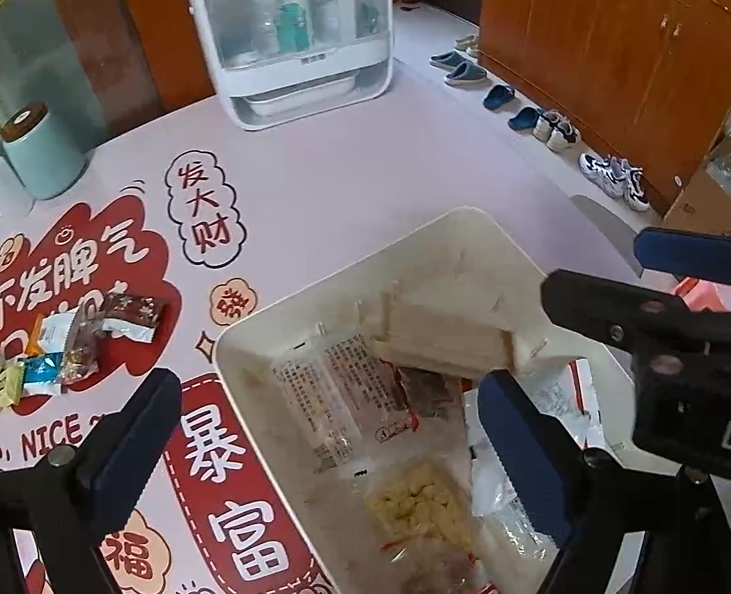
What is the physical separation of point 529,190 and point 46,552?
0.515 meters

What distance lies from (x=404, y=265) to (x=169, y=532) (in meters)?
0.308

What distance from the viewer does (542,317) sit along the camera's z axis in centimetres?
31.1

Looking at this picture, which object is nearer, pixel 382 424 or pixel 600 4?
pixel 382 424

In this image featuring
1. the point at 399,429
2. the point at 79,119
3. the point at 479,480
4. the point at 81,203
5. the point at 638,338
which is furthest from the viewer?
the point at 79,119

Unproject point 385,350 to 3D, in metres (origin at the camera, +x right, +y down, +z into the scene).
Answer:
(0.016, 0.043, 0.321)

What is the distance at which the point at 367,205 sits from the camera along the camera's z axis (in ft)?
1.445

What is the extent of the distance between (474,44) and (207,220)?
7.625 feet

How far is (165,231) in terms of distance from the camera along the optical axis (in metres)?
0.427

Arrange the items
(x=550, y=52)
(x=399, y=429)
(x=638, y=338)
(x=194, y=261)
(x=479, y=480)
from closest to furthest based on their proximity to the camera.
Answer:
(x=638, y=338), (x=479, y=480), (x=399, y=429), (x=194, y=261), (x=550, y=52)

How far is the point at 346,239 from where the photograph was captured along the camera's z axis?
417 mm

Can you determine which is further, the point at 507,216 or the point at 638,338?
the point at 507,216

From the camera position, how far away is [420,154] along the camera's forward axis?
0.484 metres

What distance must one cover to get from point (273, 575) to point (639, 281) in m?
0.473

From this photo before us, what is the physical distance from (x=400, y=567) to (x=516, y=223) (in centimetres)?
36.3

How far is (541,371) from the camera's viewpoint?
29.3 cm

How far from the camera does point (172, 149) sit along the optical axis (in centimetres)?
50.7

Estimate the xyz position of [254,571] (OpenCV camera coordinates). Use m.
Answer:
(-0.081, 0.223, 0.255)

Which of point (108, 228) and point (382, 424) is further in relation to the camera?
point (108, 228)

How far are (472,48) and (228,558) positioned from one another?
8.397ft

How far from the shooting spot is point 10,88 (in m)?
0.378

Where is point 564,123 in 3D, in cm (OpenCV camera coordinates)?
(94.8, -77.7, 156.0)

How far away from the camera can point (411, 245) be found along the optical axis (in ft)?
1.041
